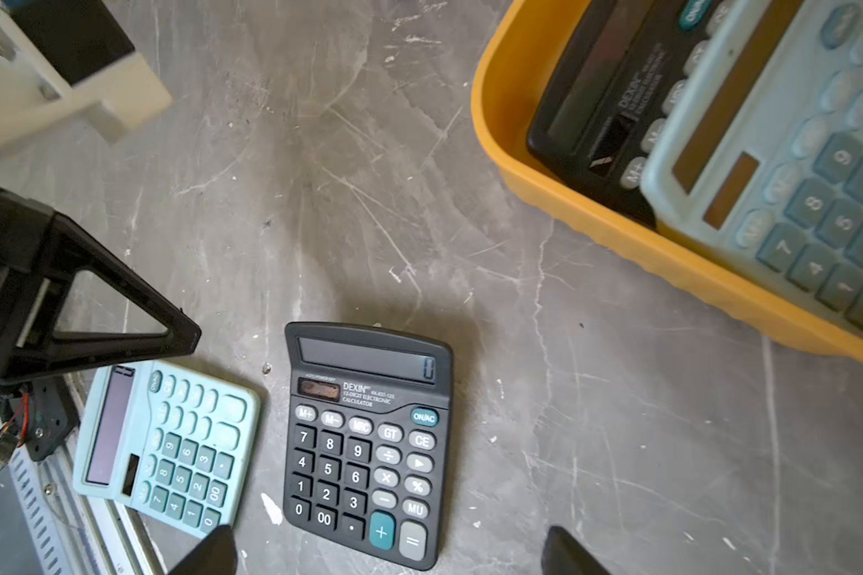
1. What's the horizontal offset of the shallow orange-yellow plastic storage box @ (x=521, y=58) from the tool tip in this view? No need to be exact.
Should be 8 centimetres to the right.
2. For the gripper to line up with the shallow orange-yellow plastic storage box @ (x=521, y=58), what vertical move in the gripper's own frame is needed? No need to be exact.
That's 12 centimetres up, gripper frame.
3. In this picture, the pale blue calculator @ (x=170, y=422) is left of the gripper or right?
Left, that's it.
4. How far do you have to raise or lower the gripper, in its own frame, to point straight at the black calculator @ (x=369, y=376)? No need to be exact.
In the gripper frame, the vertical correction needed to align with the black calculator @ (x=369, y=376) is 5 centimetres down.
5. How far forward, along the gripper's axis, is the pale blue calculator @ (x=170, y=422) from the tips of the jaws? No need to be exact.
That'd be 19 centimetres.
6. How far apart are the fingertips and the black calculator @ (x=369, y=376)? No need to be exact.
The gap is 16 centimetres.
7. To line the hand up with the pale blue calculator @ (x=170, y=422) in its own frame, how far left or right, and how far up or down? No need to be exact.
The sideways and vertical offset from the gripper's axis to the pale blue calculator @ (x=170, y=422) is 18 centimetres to the left and 12 centimetres down.
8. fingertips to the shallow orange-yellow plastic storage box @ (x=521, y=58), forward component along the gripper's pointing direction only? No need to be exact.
The shallow orange-yellow plastic storage box @ (x=521, y=58): 20 centimetres.
